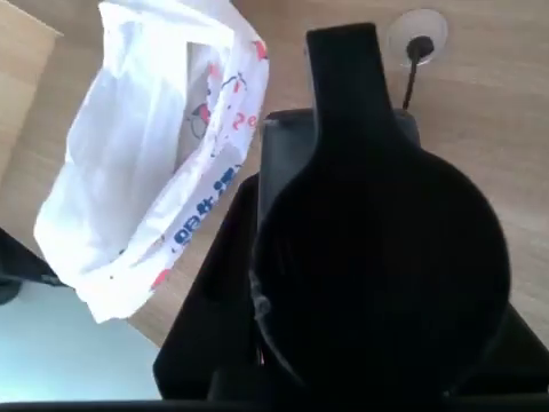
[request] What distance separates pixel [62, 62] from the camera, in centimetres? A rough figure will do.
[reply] 62 centimeters
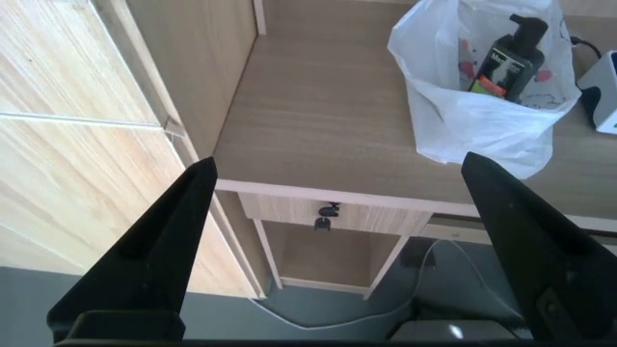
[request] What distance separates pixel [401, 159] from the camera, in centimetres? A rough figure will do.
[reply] 42 centimeters
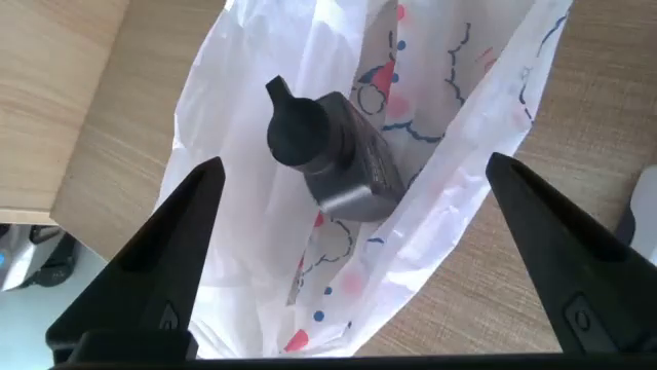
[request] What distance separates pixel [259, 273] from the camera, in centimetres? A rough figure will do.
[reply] 26 centimeters
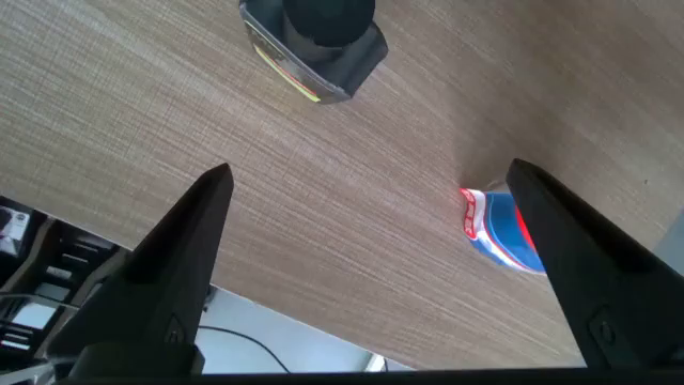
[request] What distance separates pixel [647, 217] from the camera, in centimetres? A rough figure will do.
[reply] 31 centimeters
